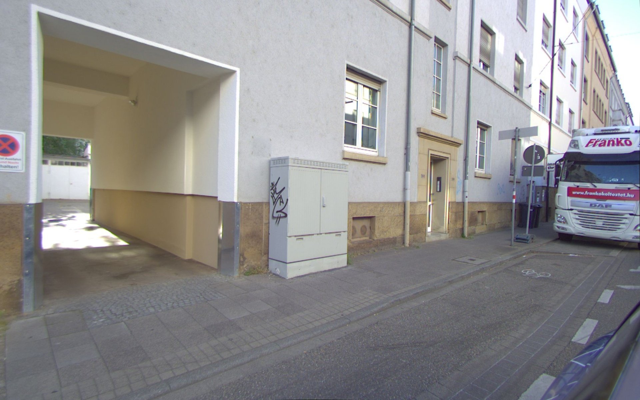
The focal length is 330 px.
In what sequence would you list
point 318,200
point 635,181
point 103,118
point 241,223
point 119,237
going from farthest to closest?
point 103,118, point 635,181, point 119,237, point 318,200, point 241,223

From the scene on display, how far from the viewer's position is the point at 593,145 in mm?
10383

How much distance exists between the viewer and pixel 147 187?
7832mm

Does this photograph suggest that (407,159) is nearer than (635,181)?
Yes

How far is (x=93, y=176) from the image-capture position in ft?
41.0

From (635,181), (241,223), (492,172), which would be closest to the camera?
(241,223)

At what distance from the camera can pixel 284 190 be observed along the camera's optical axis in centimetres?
518

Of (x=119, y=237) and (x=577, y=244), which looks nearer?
(x=119, y=237)

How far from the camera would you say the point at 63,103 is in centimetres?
1182

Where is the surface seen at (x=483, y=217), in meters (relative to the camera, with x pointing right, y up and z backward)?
(6.23, -0.75, -12.28)

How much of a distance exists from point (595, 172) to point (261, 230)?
11.0 metres

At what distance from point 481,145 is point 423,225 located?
5.63 meters

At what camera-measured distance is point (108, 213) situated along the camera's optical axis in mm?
11026

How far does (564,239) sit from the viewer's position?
11351 millimetres

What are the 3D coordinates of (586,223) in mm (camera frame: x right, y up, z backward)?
(8468, -808, -10356)

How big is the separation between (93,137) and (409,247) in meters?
11.9

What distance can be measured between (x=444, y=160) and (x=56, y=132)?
13228 mm

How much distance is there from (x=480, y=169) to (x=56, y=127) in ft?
50.3

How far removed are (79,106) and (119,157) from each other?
14.1 ft

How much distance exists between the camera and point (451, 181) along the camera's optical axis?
10.0m

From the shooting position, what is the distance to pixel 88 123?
1233 centimetres

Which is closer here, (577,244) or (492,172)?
(577,244)

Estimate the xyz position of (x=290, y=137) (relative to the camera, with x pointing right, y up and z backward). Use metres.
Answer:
(-0.44, 0.99, -5.81)
